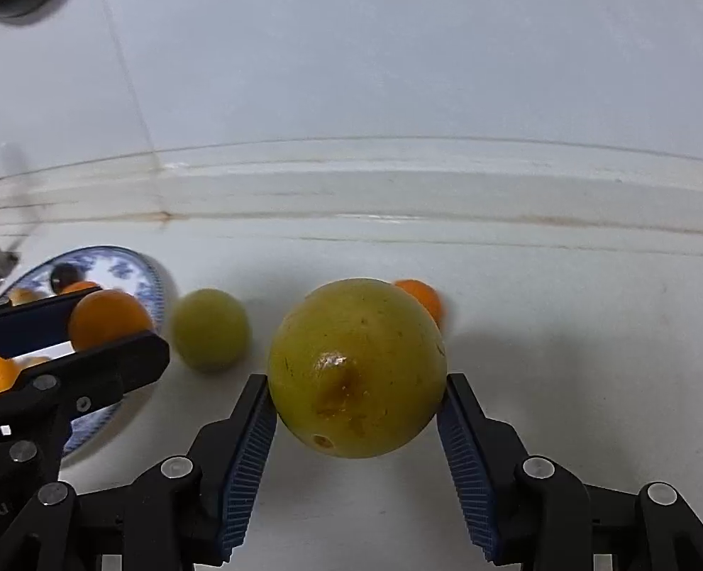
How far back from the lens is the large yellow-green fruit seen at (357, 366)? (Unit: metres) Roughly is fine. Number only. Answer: 0.09
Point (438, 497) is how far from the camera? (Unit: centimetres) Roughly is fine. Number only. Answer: 19
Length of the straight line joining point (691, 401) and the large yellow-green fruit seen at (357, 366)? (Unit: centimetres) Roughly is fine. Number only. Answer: 23
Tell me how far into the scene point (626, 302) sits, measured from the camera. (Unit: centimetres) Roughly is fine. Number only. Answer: 25
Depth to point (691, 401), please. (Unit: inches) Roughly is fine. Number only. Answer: 8
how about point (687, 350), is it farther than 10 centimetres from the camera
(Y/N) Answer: Y
